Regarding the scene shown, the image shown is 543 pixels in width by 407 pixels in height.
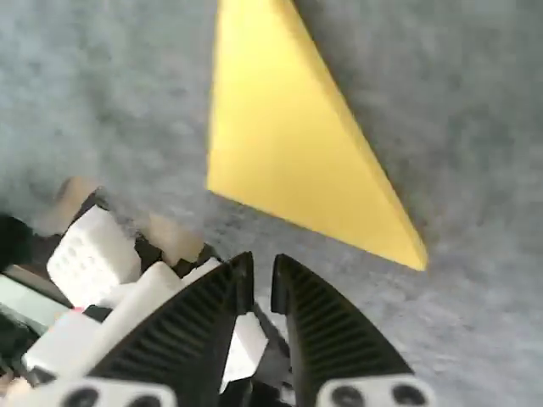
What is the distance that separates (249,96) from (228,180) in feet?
0.10

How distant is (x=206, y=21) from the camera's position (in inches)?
3.70

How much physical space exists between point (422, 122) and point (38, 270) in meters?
0.22

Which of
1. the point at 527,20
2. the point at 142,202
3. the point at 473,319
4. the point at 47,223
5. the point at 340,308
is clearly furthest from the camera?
the point at 47,223

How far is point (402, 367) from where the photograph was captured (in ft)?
0.27

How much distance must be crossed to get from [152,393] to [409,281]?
8.3 centimetres

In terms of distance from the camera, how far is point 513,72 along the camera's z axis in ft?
0.26

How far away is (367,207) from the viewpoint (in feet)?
0.34

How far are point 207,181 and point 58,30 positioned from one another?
0.06 m

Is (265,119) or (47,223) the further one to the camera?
(47,223)

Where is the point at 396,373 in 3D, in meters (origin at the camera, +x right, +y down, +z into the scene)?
(0.027, 0.036, 0.080)

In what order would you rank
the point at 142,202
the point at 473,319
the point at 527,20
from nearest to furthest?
the point at 527,20 < the point at 473,319 < the point at 142,202

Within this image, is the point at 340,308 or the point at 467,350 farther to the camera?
the point at 467,350

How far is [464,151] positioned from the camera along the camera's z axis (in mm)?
91

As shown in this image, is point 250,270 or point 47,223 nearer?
point 250,270

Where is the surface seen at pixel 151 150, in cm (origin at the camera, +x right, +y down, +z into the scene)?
(-3.8, -1.6, 12.7)

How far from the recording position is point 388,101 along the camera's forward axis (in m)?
0.09

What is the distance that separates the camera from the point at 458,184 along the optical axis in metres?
0.10

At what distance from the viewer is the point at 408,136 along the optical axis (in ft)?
0.31

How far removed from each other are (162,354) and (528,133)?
0.304ft

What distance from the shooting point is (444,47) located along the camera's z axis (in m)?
0.08

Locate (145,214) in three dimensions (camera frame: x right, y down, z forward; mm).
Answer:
(-47, 6, 151)
